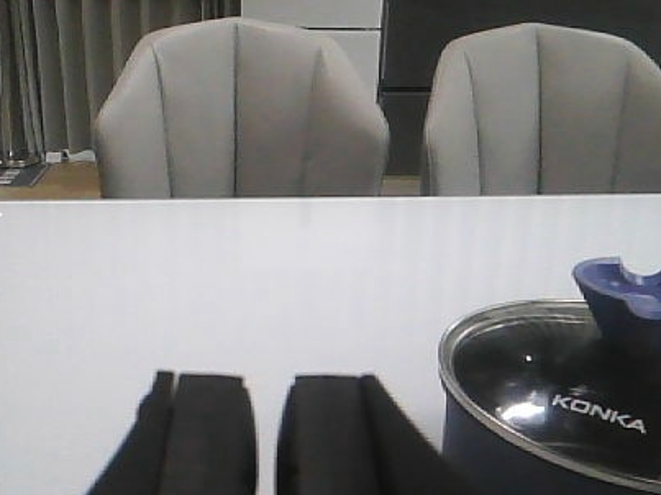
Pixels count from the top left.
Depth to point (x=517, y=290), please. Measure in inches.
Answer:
27.8 inches
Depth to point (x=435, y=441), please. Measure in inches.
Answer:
19.0 inches
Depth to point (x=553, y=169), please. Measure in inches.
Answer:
56.5 inches
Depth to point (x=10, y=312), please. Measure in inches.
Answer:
24.4 inches
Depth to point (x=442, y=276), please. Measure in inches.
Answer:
28.9 inches
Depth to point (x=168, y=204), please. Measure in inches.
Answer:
35.6 inches
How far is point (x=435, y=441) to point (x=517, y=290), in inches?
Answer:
10.1 inches
